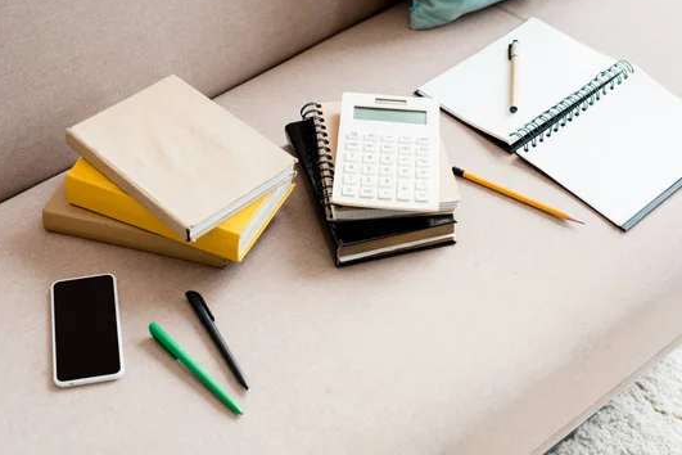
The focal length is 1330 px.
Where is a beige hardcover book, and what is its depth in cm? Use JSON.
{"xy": [183, 156], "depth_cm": 135.5}
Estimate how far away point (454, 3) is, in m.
1.62
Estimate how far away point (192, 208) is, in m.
1.30
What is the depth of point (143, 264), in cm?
135.1
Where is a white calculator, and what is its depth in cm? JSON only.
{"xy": [387, 153], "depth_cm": 139.5}
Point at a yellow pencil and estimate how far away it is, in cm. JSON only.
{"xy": [514, 196], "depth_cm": 143.5}
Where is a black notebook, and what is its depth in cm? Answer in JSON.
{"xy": [364, 230], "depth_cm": 134.9}
